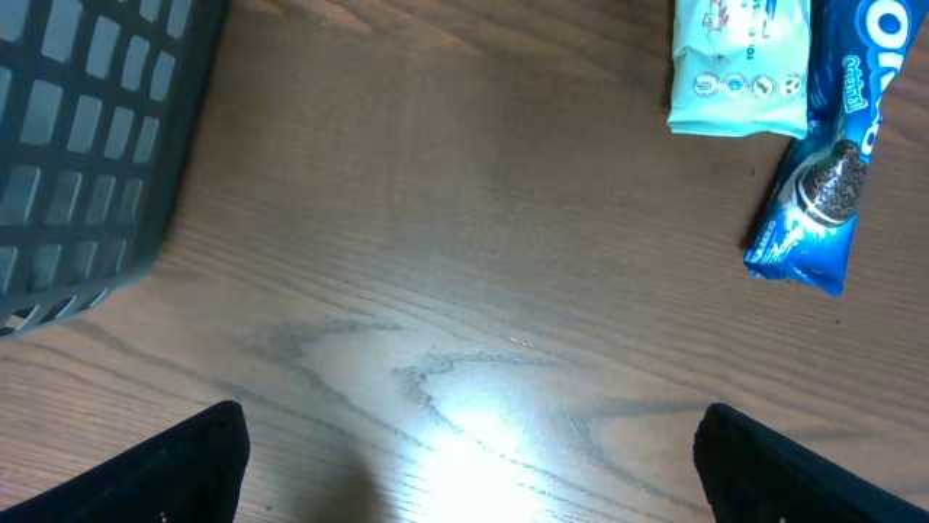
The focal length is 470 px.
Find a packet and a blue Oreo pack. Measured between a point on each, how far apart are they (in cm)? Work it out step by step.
Packet: pixel (741, 37), depth ≈ 25.6 cm
Blue Oreo pack: pixel (865, 28), depth ≈ 24.4 cm
Offset in the image plane ≈ 5.8 cm
Depth offset = 25.6 − 24.4 = 1.2 cm
Straight-line distance = √(offset in the image plane² + depth offset²) = √(5.8² + 1.2²) = 5.9 cm
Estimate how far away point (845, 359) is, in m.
0.301
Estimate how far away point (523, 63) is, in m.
0.299
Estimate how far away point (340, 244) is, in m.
0.310
